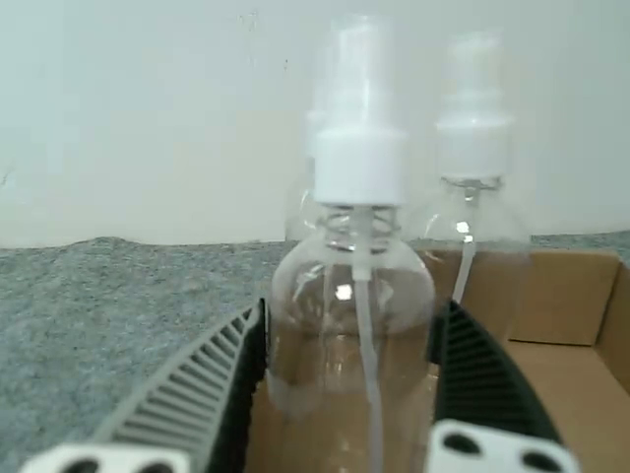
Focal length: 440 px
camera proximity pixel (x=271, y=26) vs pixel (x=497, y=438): Pixel (x=497, y=438)
